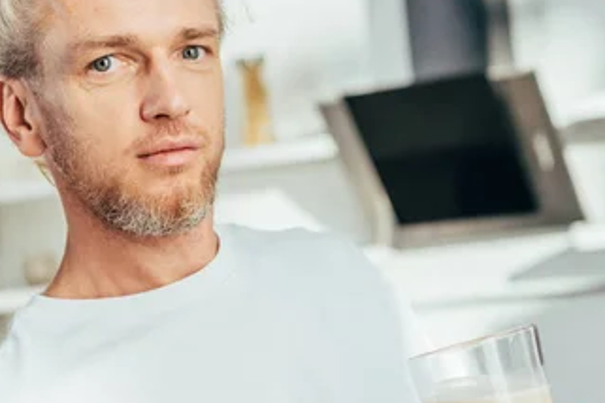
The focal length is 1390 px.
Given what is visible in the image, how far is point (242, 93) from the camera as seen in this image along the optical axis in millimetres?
4070

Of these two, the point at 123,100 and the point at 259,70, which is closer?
the point at 123,100

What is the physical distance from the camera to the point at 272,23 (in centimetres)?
405

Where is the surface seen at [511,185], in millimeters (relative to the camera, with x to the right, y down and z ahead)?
(541, -41, 3602)

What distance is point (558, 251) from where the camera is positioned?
3.75m

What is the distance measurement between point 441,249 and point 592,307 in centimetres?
43

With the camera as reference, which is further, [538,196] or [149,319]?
[538,196]

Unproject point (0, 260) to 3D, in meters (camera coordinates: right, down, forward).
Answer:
(-0.99, 0.19, 4.54)

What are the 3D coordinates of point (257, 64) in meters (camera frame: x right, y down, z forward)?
(-0.13, -0.38, 3.89)

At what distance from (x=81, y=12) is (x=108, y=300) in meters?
0.27

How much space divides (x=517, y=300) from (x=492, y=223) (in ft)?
0.84

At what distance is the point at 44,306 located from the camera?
4.19ft

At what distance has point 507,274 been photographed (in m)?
3.80

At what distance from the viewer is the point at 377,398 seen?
134 centimetres

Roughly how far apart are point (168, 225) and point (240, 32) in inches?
112

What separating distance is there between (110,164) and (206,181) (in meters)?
0.09

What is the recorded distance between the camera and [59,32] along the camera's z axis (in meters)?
1.29

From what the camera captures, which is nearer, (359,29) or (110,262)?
(110,262)

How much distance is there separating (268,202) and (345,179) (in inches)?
10.1

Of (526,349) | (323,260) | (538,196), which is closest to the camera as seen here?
(526,349)

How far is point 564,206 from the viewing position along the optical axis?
11.8ft

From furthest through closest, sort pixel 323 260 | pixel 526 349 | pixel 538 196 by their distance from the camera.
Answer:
pixel 538 196 → pixel 323 260 → pixel 526 349

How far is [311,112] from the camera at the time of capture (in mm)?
4001
